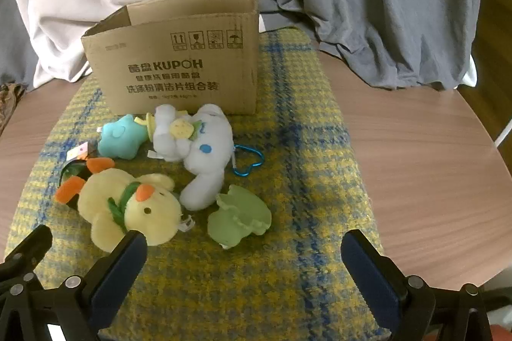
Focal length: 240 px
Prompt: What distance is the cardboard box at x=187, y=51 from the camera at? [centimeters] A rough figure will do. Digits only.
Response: 25

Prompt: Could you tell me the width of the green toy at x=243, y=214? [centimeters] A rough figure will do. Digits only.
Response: 6

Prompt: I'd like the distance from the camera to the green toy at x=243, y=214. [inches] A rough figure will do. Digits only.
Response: 8

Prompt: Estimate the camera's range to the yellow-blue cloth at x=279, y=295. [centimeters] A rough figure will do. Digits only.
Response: 19

